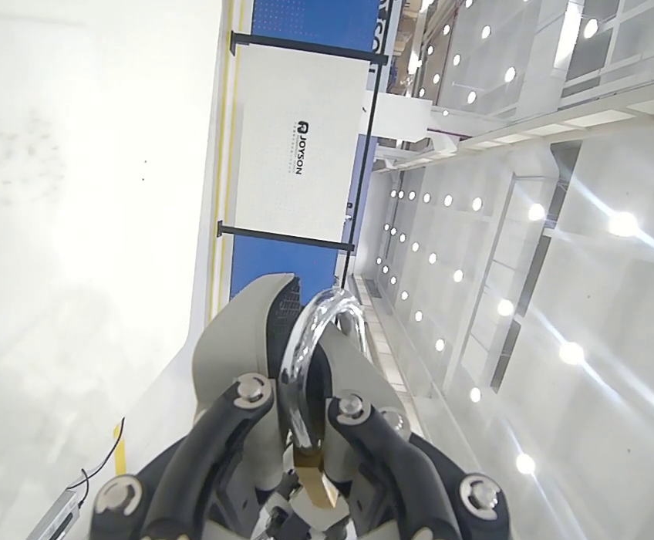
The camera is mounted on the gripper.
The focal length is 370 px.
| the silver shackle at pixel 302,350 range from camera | 11.2 centimeters |
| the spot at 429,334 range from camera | 694.1 centimeters |
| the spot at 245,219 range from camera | 343.8 centimeters |
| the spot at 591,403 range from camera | 409.2 centimeters |
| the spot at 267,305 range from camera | 11.2 centimeters |
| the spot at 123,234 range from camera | 39.5 centimeters |
